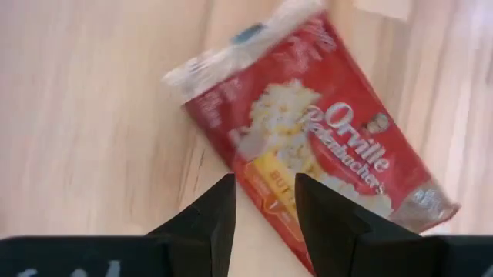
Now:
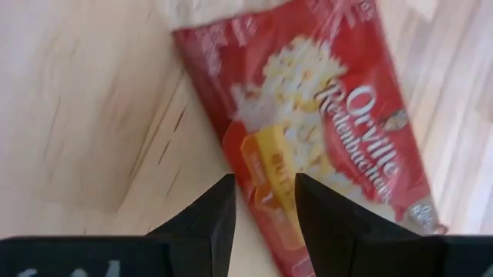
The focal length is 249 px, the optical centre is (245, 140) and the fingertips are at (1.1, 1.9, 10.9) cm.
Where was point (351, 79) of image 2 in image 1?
[326, 100]
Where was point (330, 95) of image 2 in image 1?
[309, 117]
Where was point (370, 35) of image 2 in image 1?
[338, 61]
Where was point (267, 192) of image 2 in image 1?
[273, 200]
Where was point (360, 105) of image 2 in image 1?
[338, 118]
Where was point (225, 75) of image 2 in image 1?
[224, 125]
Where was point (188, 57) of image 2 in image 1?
[197, 118]
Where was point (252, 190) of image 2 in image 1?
[261, 200]
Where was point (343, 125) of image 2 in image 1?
[327, 138]
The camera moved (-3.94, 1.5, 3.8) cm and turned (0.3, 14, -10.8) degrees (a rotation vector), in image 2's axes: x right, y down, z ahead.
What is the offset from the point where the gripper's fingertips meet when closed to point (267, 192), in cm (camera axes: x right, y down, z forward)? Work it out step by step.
Same point in image 1: (273, 200)
Lens distortion: small
Without the rotation = (273, 200) rotated by (-0.3, -14, 10.8) degrees = (200, 200)
Parallax in x = 200 - 267 = -67 px
Pixels from centre = 200 - 245 = -45 px
Depth = (focal length · move right - pixels from centre · move ahead) / parallax = (249 · (-3.94) - (-45) · 3.8) / (-67) = (-981.06 - (-171)) / (-67) = -810.06 / (-67) = 12.1 cm
Right of the camera = (x - centre x) · depth / focal length = (267 - 245) · 12.1 / 249 = 1.1 cm
Down from the camera = (y - centre y) · depth / focal length = (192 - 140) · 12.1 / 249 = 2.5 cm
From the fingertips = (right, down, depth) - fingertips = (1.1, 2.5, 12.1) - (1.1, 1.9, 10.9) = (0.0, 0.6, 1.2) cm
Between the fingers? maybe
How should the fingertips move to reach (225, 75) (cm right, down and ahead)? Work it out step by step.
Same point in image 1: (224, 125)
Lens distortion: small
Without the rotation = (224, 125) rotated by (-0.3, -14, 10.8) degrees = (164, 116)
Parallax in x = 164 - 225 = -61 px
Pixels from centre = 164 - 245 = -81 px
Depth = (focal length · move right - pixels from centre · move ahead) / parallax = (249 · (-3.94) - (-81) · 3.8) / (-61) = (-981.06 - (-307.8)) / (-61) = -673.26 / (-61) = 11.0 cm
Right of the camera = (x - centre x) · depth / focal length = (225 - 245) · 11.0 / 249 = -0.9 cm
Down from the camera = (y - centre y) · depth / focal length = (75 - 140) · 11.0 / 249 = -2.9 cm
From the fingertips = (right, down, depth) - fingertips = (-0.9, -2.9, 11.0) - (1.1, 1.9, 10.9) = (-2.0, -4.8, 0.1) cm
Between the fingers? no
